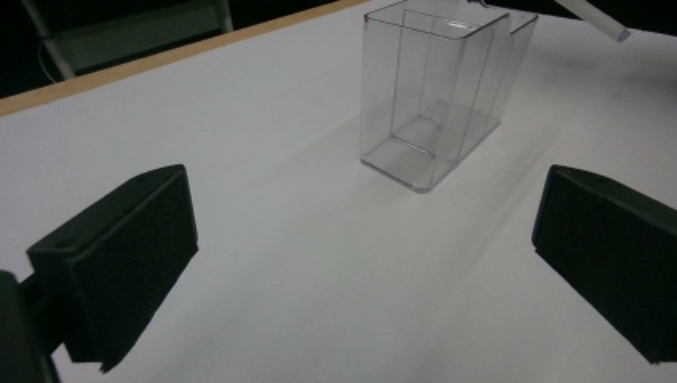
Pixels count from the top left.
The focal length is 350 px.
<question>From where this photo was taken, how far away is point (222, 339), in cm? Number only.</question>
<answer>16.4</answer>
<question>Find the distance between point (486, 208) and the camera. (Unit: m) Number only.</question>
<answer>0.225</answer>
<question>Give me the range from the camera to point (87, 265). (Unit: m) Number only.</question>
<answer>0.054</answer>
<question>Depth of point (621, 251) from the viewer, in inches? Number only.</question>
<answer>2.6</answer>
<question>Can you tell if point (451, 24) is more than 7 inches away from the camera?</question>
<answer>Yes</answer>
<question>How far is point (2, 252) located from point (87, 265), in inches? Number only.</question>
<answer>8.8</answer>
